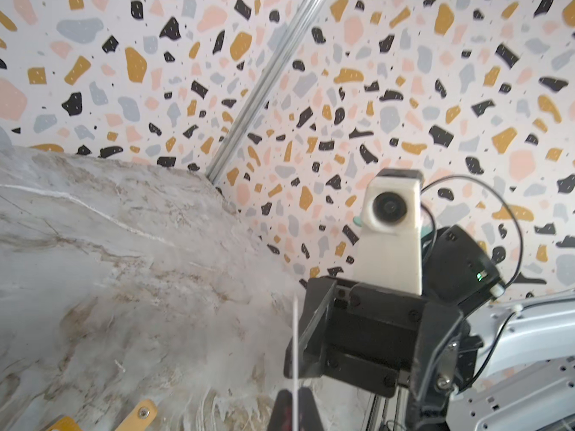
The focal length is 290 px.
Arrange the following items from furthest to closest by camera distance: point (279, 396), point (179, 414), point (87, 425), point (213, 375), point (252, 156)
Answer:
point (252, 156)
point (213, 375)
point (179, 414)
point (87, 425)
point (279, 396)

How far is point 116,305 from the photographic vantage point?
37.7cm

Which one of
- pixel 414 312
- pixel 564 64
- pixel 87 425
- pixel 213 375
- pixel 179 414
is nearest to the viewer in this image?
pixel 414 312

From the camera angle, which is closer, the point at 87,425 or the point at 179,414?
the point at 87,425

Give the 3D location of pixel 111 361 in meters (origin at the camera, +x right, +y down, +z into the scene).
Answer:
(-0.201, 0.156, 0.321)

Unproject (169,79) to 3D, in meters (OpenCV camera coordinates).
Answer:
(-0.247, -0.263, 0.641)

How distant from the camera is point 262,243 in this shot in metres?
0.778

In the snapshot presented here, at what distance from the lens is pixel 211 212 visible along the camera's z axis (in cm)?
72.5

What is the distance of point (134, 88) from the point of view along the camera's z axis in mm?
599

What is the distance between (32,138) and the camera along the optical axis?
0.519 metres

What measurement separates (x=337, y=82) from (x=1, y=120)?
676 mm

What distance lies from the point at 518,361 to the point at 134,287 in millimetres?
483

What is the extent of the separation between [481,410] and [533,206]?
460 mm

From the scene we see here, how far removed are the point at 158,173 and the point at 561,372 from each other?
2.603 feet

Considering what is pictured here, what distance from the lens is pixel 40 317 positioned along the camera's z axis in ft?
1.021

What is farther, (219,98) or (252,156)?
(252,156)

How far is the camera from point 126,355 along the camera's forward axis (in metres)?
0.336

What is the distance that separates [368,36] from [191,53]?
1.392ft

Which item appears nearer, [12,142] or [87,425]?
[87,425]

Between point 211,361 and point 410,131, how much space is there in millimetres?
644

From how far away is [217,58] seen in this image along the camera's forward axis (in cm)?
69.7

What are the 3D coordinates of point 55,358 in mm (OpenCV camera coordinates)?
(-238, 138, 290)

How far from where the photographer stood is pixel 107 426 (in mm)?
271
